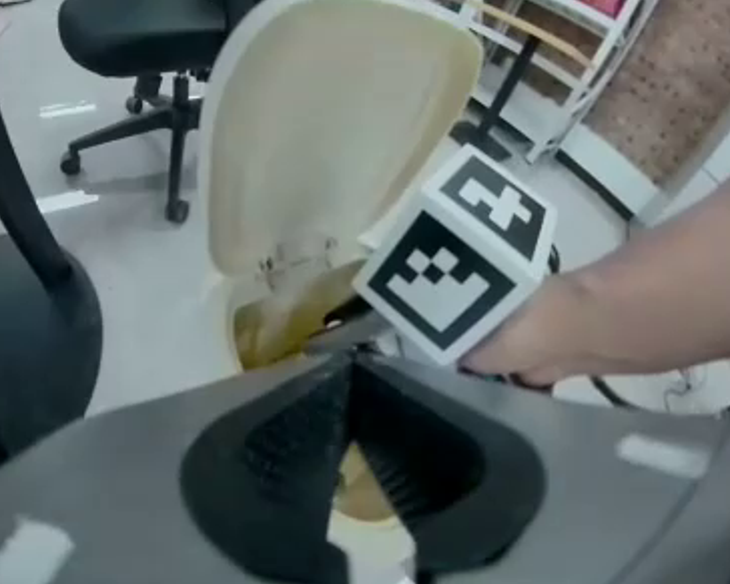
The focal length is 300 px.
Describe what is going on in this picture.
A person's arm reaches in from the right beside a white cube with black and white markers, near a cream container with a raised lid. A grey and black gripper fills the bottom of the view. Behind are a black chair with wheels, a pale floor and a white rack.
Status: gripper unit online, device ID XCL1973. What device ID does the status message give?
The device ID is XCL1973.
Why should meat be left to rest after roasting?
Resting lets the juices settle back through the meat, so less is lost when it is carved.
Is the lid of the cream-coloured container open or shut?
The lid is open and standing up.
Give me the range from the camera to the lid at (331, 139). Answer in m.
0.155 meters
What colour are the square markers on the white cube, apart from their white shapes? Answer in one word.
Black
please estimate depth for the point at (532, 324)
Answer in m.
0.163 meters
